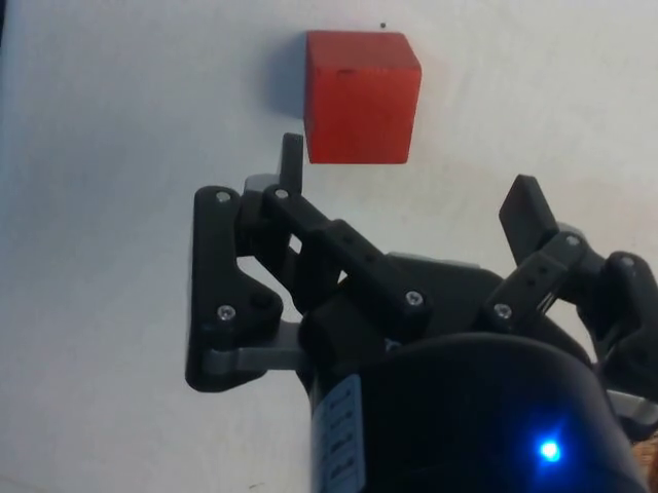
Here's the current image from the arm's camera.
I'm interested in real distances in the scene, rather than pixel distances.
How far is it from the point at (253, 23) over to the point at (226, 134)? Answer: Roughly 62 millimetres in a straight line.
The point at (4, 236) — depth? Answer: Roughly 375 millimetres.
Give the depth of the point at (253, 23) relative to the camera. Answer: Roughly 313 millimetres.
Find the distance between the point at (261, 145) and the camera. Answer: 353 millimetres from the camera.
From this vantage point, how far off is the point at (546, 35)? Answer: Depth: 330 millimetres.
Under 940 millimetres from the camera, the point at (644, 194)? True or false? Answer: True.
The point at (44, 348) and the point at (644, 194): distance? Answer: Somewhere around 409 millimetres.
